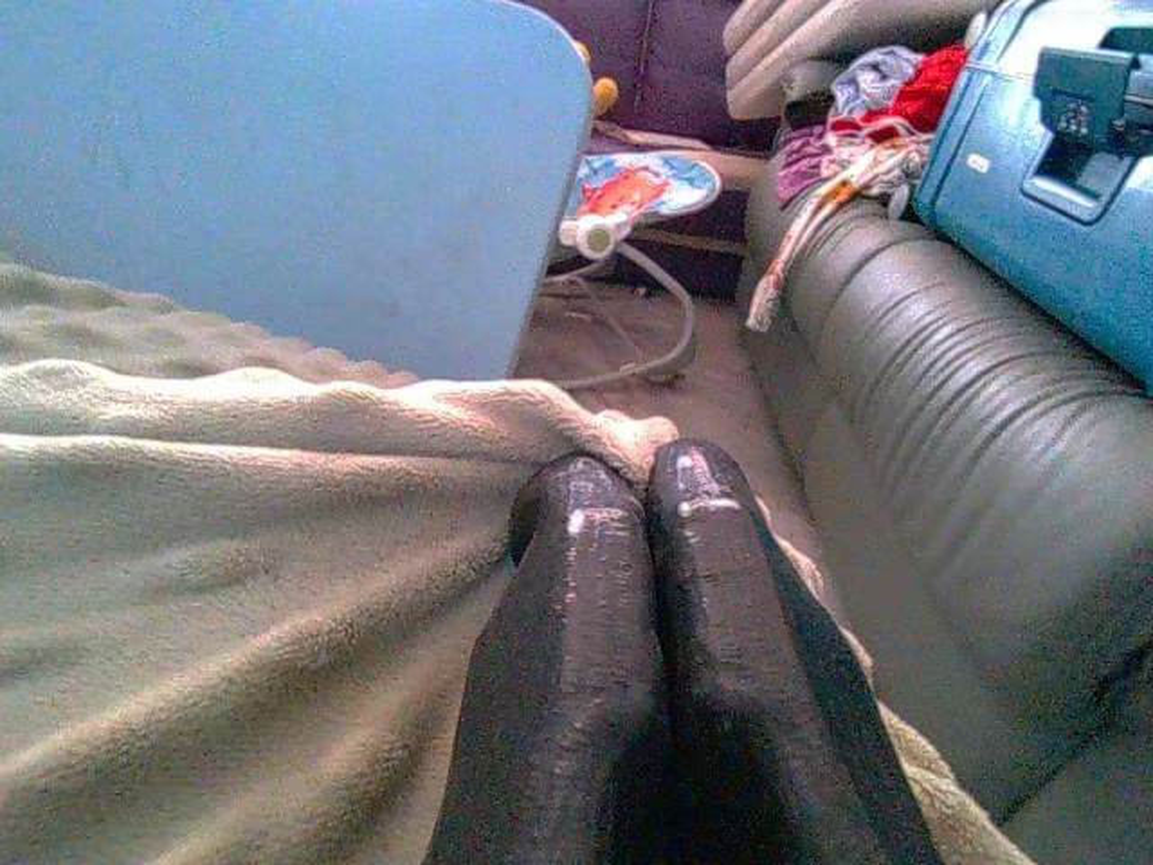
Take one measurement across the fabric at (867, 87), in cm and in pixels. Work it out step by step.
Actual size: about 14.7 cm
Endpoints: (841, 114), (906, 49)
Size in pixels = sqrt((906 - 841)^2 + (114 - 49)^2) = 92 px
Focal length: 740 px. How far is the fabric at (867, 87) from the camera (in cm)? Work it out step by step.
Distance = focal length * actual size / size in pixels = 740 * 14.7 / 92 = 118.2 cm
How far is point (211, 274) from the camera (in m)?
0.336
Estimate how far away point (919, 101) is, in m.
1.107
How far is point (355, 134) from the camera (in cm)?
30.9
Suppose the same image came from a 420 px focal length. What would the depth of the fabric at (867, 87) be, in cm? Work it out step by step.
Distance = focal length * actual size / size in pixels = 420 * 14.7 / 92 = 67.1 cm
